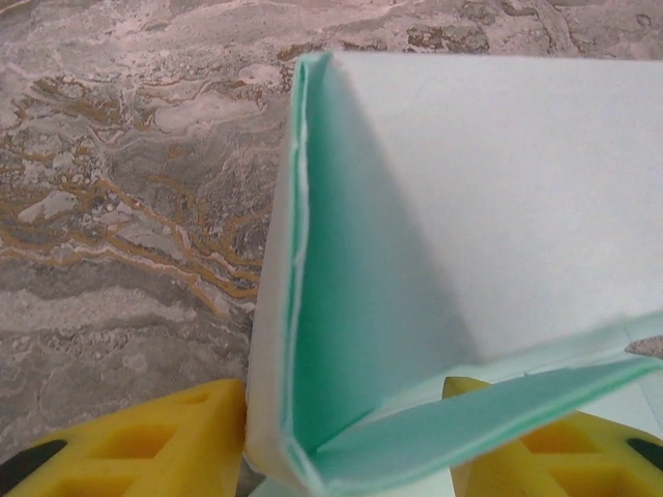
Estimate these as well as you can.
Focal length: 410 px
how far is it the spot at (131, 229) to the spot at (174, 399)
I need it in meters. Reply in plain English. The straight-line distance between the spot at (131, 229) and the spot at (174, 399) is 0.075 m.
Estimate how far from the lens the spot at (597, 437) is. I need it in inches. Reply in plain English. Relative to the camera, the spot at (597, 437) sits at a depth of 2.5 in.
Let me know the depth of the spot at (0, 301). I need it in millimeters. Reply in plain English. The spot at (0, 301) has a depth from the camera of 117 mm.
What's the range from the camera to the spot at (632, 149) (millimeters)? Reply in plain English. Measured from the camera, the spot at (632, 149) is 215 mm away.
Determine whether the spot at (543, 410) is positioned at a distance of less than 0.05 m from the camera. No
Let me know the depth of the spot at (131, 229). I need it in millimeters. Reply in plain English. The estimated depth of the spot at (131, 229) from the camera is 133 mm.
